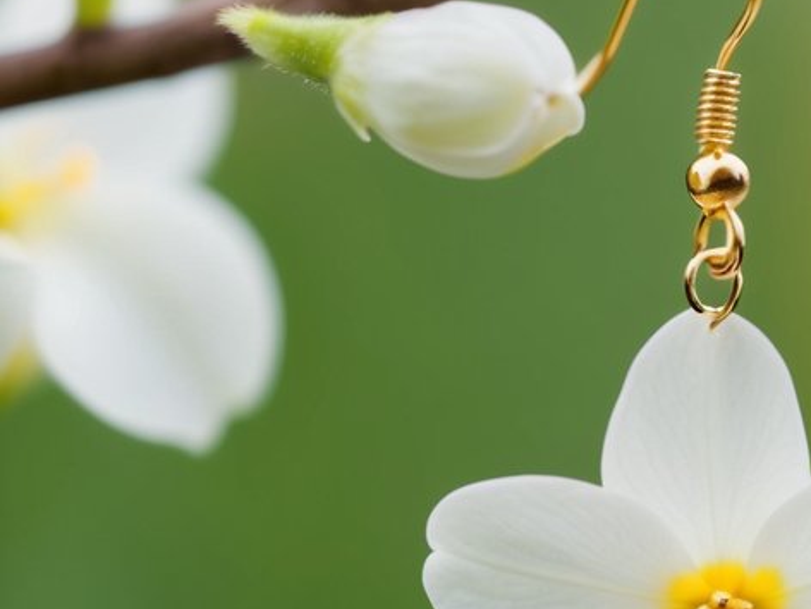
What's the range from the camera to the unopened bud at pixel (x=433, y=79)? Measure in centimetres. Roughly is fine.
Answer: 13 centimetres
